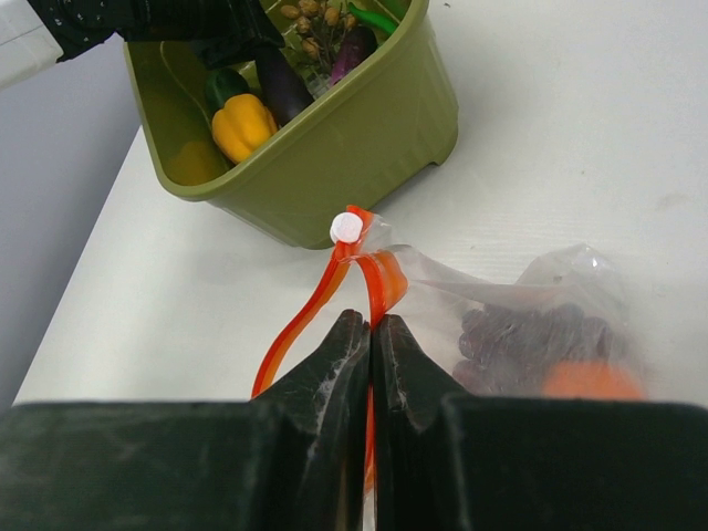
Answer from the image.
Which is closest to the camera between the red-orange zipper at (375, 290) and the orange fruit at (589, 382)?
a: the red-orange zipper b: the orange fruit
a
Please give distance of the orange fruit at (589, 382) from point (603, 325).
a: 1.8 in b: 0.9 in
a
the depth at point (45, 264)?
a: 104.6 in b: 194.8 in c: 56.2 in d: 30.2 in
d
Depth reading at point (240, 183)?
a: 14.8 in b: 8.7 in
a
